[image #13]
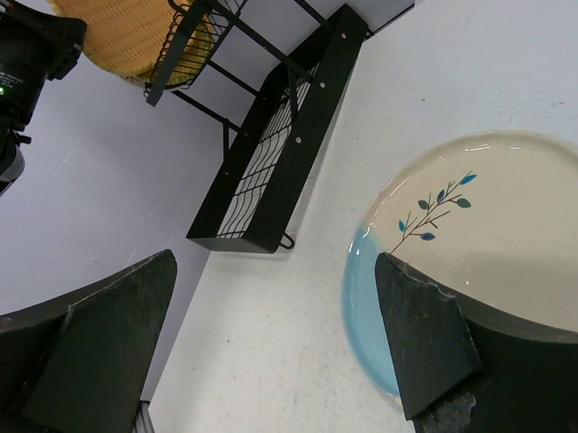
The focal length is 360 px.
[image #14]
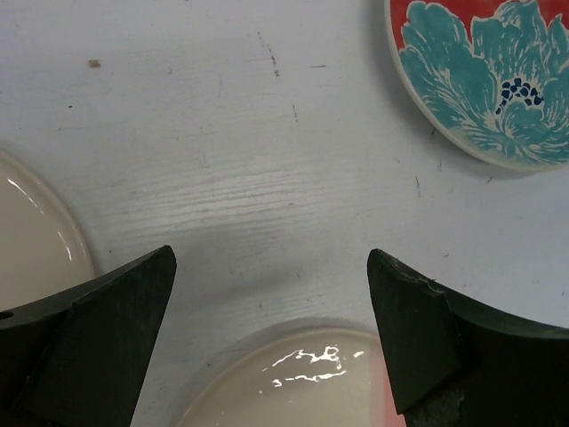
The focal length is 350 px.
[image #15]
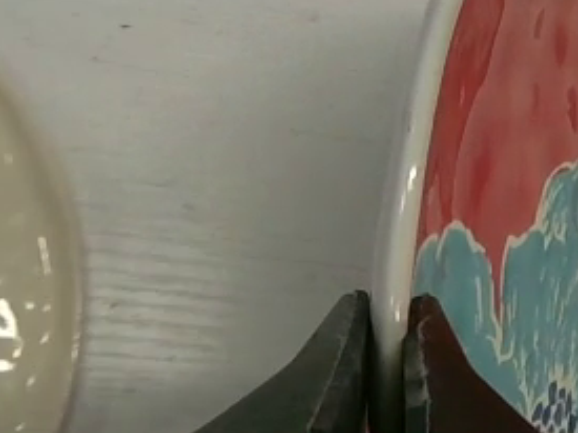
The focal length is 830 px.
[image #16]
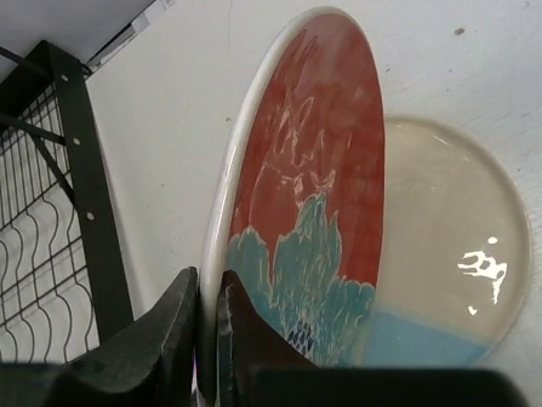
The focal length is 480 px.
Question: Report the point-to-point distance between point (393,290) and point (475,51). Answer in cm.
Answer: Best guess: 18.4 cm.

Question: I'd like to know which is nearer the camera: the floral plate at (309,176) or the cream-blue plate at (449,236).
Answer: The floral plate sits closer.

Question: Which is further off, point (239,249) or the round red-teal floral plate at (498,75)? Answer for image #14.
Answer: The round red-teal floral plate at (498,75) is the more distant one.

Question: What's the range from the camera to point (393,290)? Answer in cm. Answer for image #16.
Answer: About 35.2 cm.

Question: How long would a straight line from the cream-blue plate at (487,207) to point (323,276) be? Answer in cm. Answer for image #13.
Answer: Close to 18.8 cm.

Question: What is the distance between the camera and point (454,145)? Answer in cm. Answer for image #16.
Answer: That's 34.9 cm.

